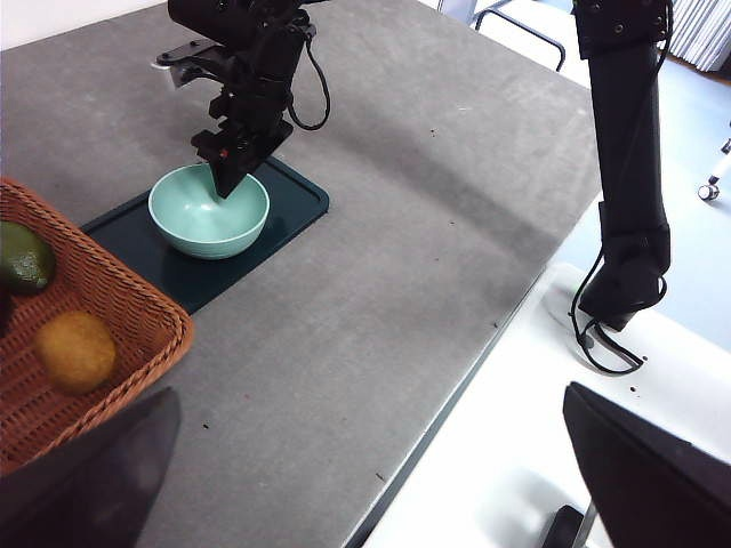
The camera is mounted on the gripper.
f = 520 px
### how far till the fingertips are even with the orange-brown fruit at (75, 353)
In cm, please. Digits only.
26.5

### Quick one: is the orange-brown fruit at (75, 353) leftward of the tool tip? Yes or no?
Yes.

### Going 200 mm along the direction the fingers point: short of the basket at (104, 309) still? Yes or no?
Yes.

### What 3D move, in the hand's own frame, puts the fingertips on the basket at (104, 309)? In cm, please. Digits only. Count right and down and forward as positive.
-25.3, 13.0, 33.9

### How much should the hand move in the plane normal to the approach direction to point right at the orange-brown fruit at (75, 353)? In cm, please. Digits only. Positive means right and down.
-24.1, 13.5

